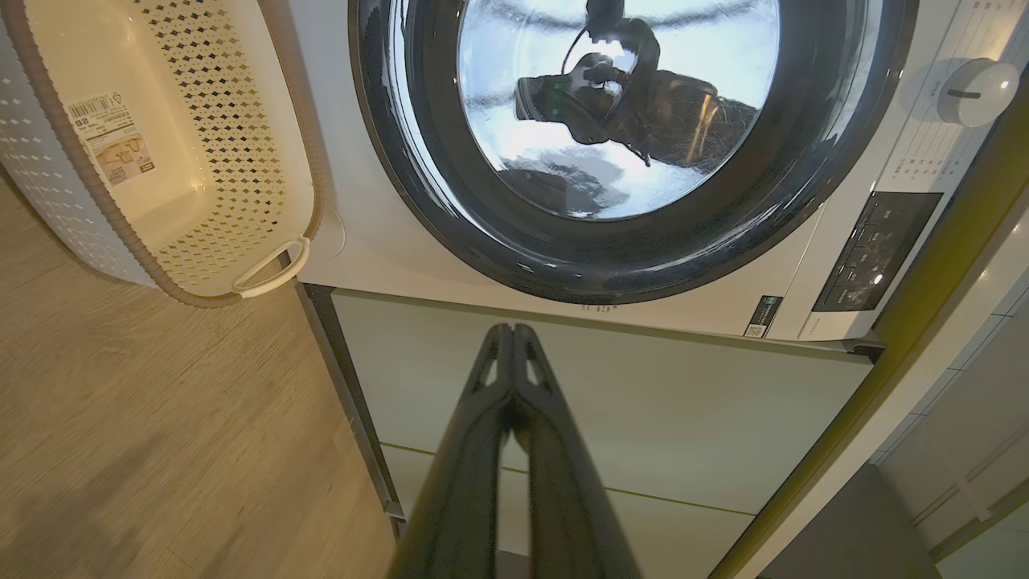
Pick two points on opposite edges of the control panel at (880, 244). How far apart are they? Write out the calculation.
True size ≈ 14.4 cm
Edges: (847, 311), (907, 193)
Size in the image = √((907 − 847)² + (311 − 193)²) = 132 px
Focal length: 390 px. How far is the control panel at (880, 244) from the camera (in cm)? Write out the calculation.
Depth = focal length × true size / size in the image = 390 × 14.4 / 132 = 42.5 cm
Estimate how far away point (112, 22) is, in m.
0.355
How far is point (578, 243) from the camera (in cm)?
46.0
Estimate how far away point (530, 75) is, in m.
0.405
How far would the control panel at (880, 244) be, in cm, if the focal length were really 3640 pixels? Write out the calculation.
Depth = focal length × true size / size in the image = 3640 × 14.4 / 132 = 397.1 cm
